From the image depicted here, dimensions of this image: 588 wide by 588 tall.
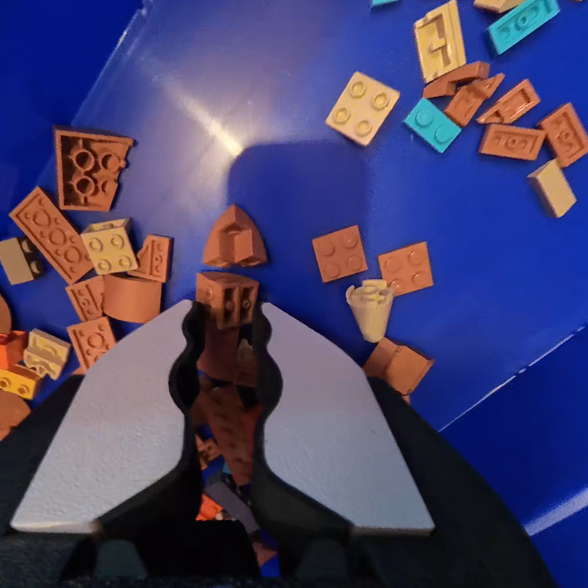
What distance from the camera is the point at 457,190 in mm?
147

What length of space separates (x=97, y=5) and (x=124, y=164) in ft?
0.134

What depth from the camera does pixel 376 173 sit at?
0.471 ft

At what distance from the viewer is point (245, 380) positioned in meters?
0.149

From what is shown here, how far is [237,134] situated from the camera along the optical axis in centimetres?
13.6

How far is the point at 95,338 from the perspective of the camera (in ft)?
0.461

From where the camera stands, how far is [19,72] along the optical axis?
0.099 m

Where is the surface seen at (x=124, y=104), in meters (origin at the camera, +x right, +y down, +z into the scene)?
(-0.057, -0.061, 0.131)

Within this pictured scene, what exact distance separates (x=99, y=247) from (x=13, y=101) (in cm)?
4.7

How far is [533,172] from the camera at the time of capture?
0.147 meters

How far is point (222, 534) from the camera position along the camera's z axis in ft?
0.440

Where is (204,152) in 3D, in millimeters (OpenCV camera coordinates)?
(-32, -47, 137)

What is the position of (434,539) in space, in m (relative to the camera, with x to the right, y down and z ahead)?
(0.021, 0.038, 0.061)

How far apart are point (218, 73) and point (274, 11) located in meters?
0.023

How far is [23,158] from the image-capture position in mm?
119
